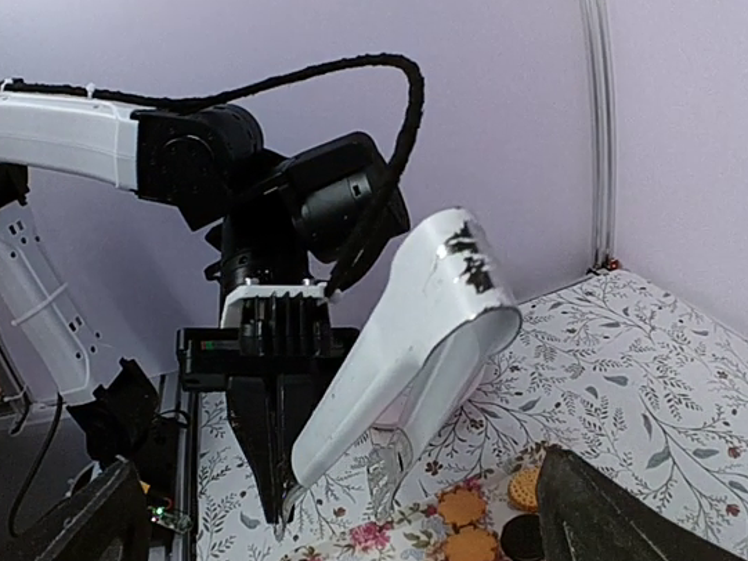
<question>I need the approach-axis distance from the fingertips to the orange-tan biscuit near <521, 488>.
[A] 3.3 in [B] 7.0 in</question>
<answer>B</answer>
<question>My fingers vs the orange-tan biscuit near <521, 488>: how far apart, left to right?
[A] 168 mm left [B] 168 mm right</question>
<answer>B</answer>
